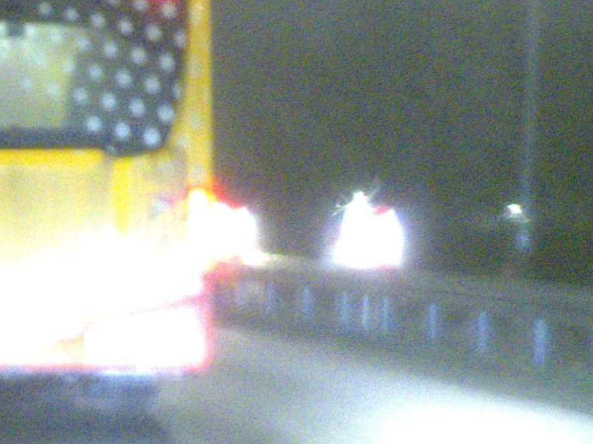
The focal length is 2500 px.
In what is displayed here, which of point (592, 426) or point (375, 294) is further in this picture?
point (375, 294)

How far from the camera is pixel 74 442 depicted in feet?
48.7

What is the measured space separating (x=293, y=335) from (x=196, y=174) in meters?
11.0

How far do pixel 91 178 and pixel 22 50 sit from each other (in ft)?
2.84

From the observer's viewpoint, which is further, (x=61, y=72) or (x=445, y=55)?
(x=445, y=55)

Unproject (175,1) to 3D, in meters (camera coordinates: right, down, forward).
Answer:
(-0.73, -1.32, 15.02)

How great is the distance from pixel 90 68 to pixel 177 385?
6.46ft

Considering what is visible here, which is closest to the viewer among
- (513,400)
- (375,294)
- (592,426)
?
(592,426)

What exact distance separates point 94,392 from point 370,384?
10.9 meters

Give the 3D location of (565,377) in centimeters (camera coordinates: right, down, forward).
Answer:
(208, 120, 1955)

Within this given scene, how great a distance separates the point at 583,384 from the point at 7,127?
5815mm

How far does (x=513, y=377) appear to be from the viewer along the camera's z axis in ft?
66.1

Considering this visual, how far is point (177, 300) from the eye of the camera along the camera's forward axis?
15052 millimetres

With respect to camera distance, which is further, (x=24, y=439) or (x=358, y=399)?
(x=358, y=399)

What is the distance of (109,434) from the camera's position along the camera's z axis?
15.2 meters

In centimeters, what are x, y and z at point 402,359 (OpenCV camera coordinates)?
(95, 123, 2265)

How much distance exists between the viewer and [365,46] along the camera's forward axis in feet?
173

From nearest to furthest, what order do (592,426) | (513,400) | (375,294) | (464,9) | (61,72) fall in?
(61,72) → (592,426) → (513,400) → (375,294) → (464,9)

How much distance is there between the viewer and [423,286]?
2552 cm

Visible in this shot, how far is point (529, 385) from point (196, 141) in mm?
5865

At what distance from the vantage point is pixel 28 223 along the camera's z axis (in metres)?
14.9

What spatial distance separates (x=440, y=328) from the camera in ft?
83.2

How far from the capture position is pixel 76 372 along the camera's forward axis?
14955mm
